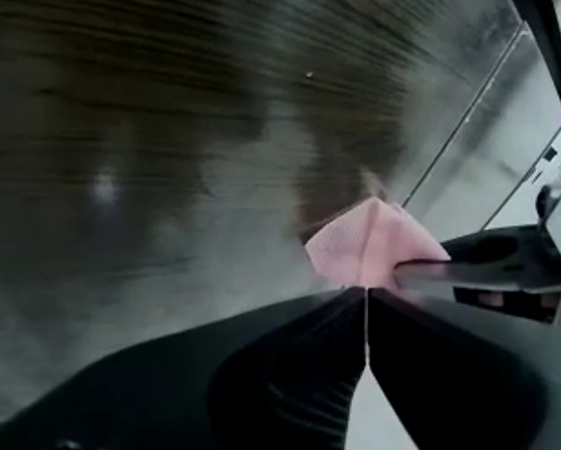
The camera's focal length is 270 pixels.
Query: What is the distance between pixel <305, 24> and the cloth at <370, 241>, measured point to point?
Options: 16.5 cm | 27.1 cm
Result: 16.5 cm
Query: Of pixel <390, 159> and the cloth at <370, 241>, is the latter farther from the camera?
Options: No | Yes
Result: Yes
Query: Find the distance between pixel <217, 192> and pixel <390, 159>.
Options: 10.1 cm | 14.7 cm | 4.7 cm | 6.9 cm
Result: 10.1 cm
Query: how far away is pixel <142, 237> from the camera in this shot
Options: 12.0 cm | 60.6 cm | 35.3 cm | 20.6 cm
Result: 12.0 cm
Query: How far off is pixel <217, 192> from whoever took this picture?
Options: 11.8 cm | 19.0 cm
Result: 11.8 cm
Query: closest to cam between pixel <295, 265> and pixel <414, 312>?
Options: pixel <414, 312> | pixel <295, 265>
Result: pixel <414, 312>
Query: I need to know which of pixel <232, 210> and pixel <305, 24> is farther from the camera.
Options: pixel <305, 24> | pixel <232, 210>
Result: pixel <232, 210>
